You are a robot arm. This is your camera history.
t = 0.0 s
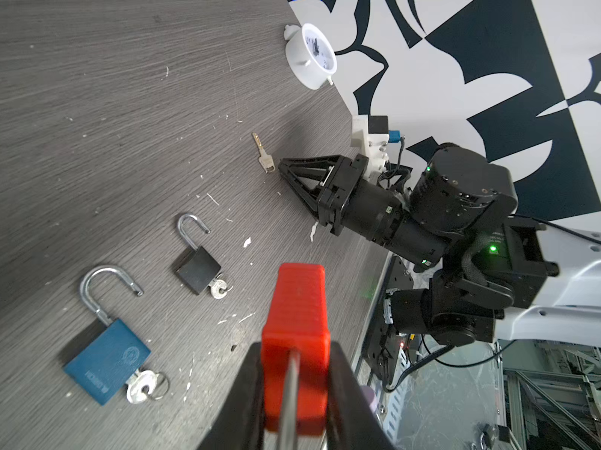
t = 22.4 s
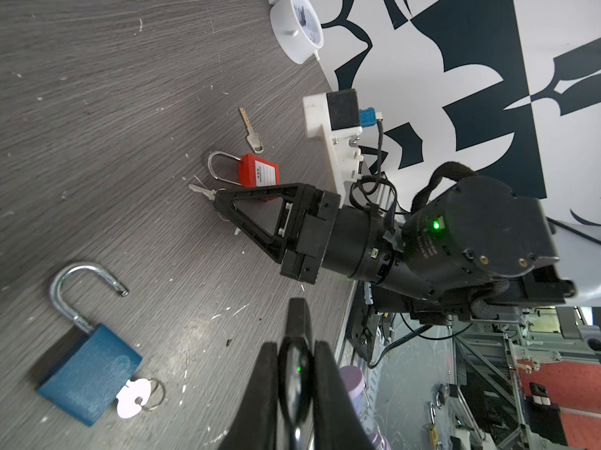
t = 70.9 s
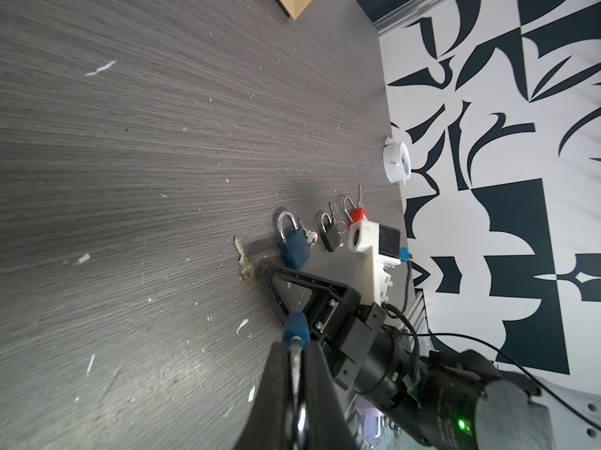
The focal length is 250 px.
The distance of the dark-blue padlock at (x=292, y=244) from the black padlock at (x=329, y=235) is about 3.5 inches.
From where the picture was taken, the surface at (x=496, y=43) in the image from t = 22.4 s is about 16.8 inches away.
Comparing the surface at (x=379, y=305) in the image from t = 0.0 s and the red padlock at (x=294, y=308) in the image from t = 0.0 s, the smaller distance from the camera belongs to the red padlock at (x=294, y=308) in the image from t = 0.0 s.
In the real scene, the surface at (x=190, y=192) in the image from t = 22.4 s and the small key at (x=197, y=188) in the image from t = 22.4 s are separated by 0.3 inches, point to point.
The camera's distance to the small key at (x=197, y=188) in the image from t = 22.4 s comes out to 8.9 inches.
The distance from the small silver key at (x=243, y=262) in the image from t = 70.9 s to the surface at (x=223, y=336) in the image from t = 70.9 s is 2.5 inches.
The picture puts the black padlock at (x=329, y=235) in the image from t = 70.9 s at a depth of 14.1 inches.
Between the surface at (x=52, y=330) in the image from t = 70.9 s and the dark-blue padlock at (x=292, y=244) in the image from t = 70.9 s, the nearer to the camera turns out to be the surface at (x=52, y=330) in the image from t = 70.9 s.
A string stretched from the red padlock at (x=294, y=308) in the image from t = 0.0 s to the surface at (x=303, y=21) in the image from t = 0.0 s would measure 24.2 inches.
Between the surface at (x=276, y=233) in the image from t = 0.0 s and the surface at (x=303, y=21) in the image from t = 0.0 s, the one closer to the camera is the surface at (x=276, y=233) in the image from t = 0.0 s.
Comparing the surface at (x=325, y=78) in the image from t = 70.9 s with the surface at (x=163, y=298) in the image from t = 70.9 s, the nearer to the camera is the surface at (x=163, y=298) in the image from t = 70.9 s.
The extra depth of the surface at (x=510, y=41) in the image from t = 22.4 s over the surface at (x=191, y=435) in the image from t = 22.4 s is 9.0 inches.
